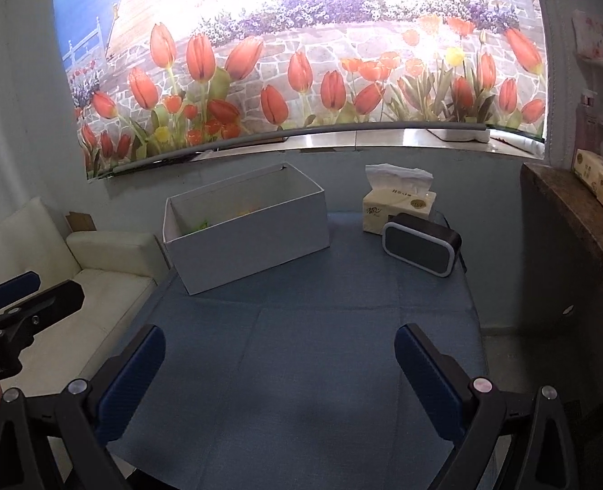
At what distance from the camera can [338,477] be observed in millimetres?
211

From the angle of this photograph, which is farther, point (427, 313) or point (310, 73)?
point (310, 73)

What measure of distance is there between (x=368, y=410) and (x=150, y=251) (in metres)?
0.96

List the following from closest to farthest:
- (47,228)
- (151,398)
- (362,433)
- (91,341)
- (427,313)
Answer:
(362,433) < (151,398) < (427,313) < (91,341) < (47,228)

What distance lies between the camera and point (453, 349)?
31.6 cm

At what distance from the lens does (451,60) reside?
0.47m

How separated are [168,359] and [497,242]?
86.4 cm

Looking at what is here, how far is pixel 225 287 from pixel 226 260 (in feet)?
0.18

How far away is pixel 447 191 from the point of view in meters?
0.64

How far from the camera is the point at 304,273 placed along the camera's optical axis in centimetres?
48.8

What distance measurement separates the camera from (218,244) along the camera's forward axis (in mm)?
443

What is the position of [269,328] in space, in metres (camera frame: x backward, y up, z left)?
(-0.397, -0.124, 0.046)

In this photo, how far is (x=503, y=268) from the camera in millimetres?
719

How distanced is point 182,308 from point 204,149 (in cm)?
43.7

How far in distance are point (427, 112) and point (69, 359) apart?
1.27 metres

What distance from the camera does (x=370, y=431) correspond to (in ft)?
0.82

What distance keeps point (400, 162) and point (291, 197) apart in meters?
0.29

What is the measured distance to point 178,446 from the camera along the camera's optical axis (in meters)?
0.25

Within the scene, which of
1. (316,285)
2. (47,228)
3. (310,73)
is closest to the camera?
(316,285)

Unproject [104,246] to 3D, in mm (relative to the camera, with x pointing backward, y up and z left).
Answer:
(-957, -4, 829)

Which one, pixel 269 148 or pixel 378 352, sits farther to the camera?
pixel 269 148

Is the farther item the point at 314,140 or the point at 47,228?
the point at 47,228

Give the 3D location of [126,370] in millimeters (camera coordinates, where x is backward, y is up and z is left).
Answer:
(-72, -43, 58)
